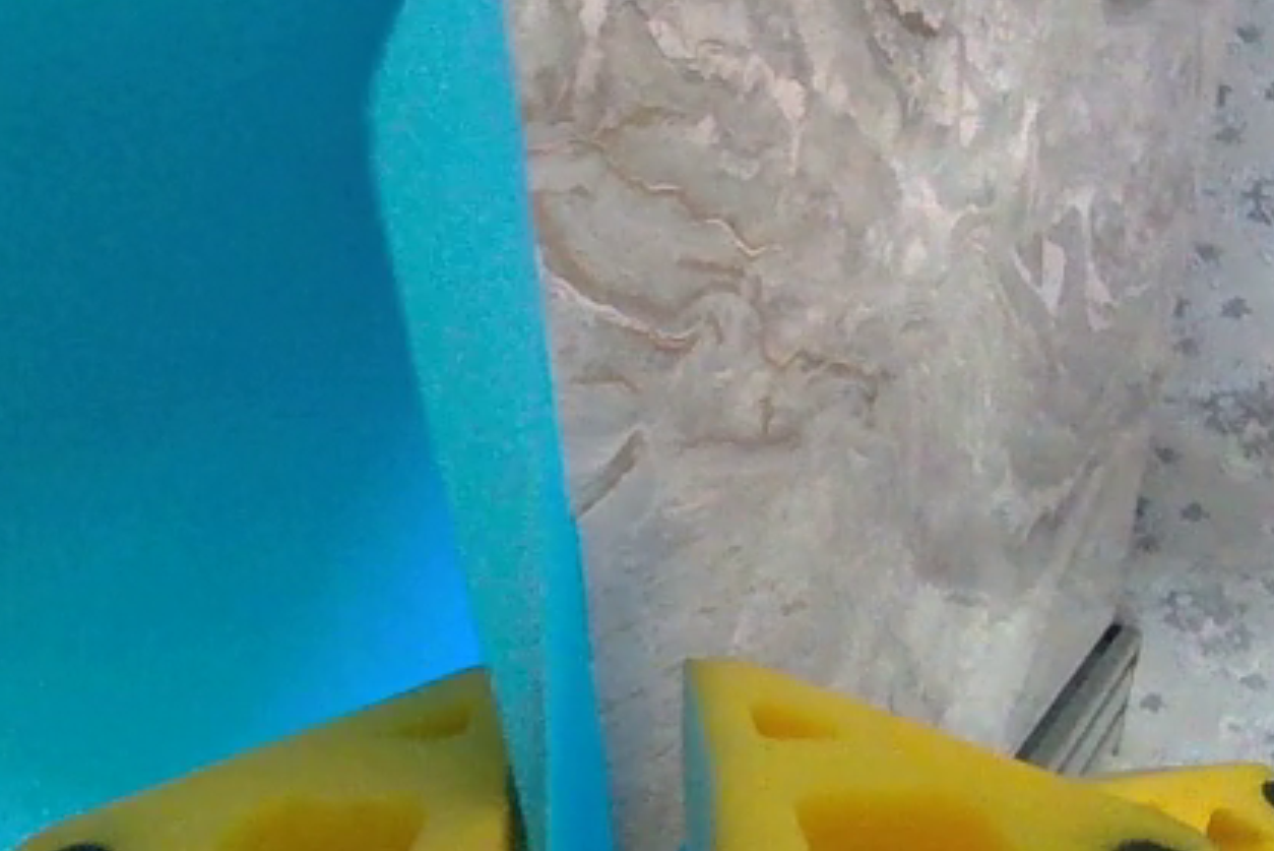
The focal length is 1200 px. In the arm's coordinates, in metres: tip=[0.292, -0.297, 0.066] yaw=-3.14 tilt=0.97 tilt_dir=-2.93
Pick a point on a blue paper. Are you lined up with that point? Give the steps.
Blue paper: at (77, 401)
Going straight down, the gripper lands at: (250, 570)
Gap right in the picture ≈ -0.015 m
Gap up in the picture ≈ 0.023 m
Picture right, in the arm's axes = (cos(yaw), sin(yaw)) = (cos(-3.14), sin(-3.14)) = (-1.000, -0.002)
Picture up, in the arm's axes = (-sin(yaw), cos(yaw)) = (0.002, -1.000)
Move = gap right × picture right + gap up × picture up = -0.015 × (-1.000, -0.002) + 0.023 × (0.002, -1.000) = (0.015, -0.023) m
New position = tip + move = (0.292, -0.297) + (0.015, -0.023) = (0.307, -0.320) m
Distance to move = √(0.015² + (-0.023)²) = 0.027 m
Lined up (within 0.02 m)? 0.027 ≥ 0.02, so no
